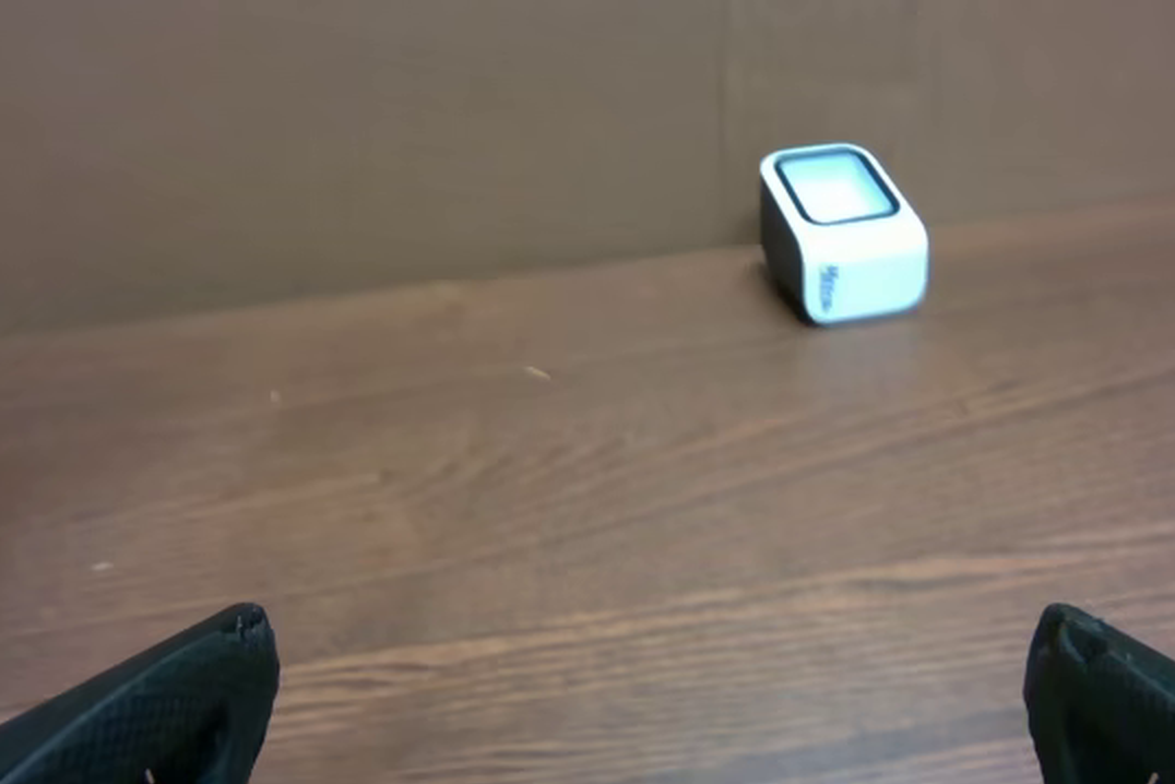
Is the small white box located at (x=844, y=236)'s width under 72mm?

nope

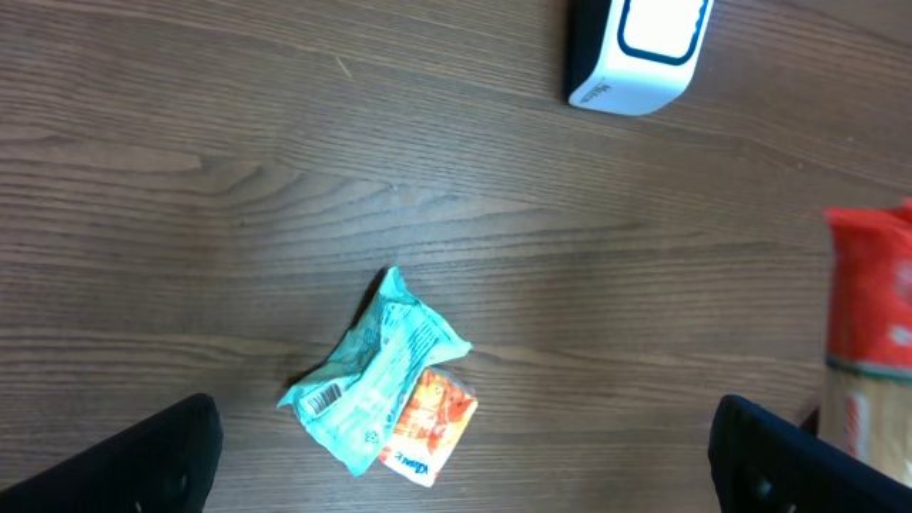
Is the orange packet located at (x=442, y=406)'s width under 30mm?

nope

